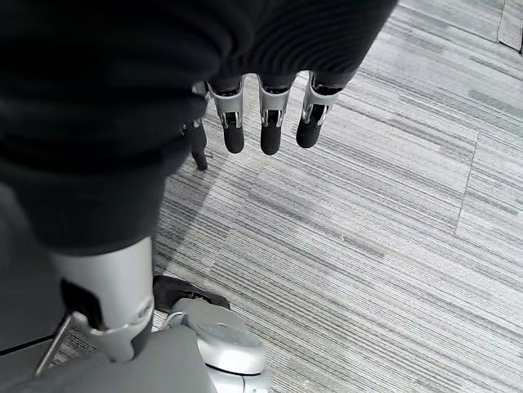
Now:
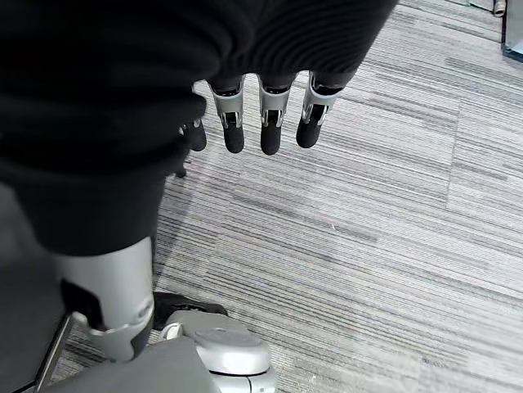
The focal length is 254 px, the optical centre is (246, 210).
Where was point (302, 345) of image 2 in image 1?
[299, 348]
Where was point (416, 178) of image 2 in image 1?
[428, 201]
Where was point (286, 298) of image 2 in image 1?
[288, 300]
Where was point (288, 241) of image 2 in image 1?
[297, 245]
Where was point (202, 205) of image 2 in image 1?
[218, 199]
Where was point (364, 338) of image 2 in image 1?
[361, 351]
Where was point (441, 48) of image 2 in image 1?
[466, 80]
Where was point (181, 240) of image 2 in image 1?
[194, 229]
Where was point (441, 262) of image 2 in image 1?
[444, 286]
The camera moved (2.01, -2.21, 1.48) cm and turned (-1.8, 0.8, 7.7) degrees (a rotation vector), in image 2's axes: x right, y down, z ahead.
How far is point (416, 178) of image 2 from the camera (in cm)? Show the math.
Match in image 1: (428, 201)
Lens distortion: small
Without the rotation = (428, 201) rotated by (1.8, -0.8, -7.7) degrees = (420, 169)
Shift in y = 169 - 178 = -9 px, too small to triangulate
Depth by eye ≈ 56.0 cm
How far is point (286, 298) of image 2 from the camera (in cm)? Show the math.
Match in image 1: (288, 300)
Lens distortion: small
Without the rotation = (288, 300) rotated by (1.8, -0.8, -7.7) degrees = (295, 285)
Shift in y = 285 - 298 = -13 px
Pixels from centre = 285 - 210 = 75 px
Depth = (focal length × move down - pixels from centre × move ahead) / shift = (254 × (-2.21) - 75 × 1.48) / (-13) = (-561.34 - 111) / (-13) = -672.34 / (-13) = 51.7 cm
